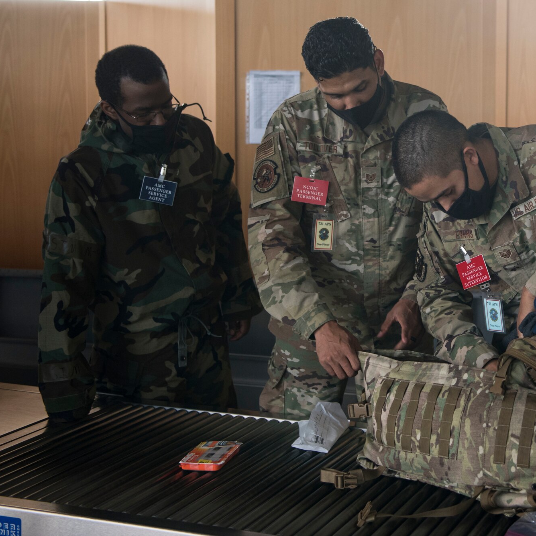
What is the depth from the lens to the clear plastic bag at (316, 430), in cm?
137.9
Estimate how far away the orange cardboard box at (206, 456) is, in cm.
126.2
